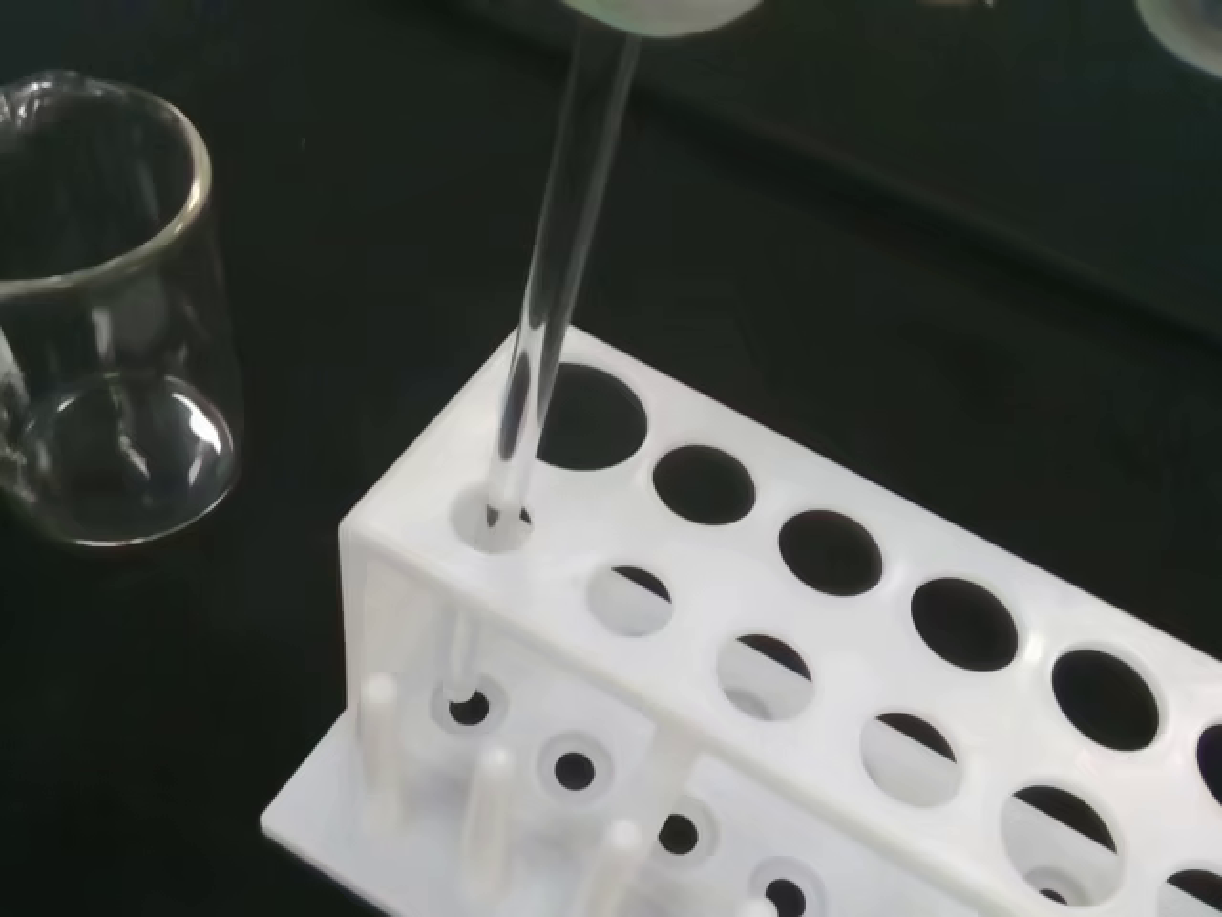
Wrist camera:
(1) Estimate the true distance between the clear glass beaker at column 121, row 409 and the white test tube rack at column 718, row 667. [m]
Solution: 0.160
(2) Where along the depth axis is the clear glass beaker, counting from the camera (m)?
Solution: 0.273
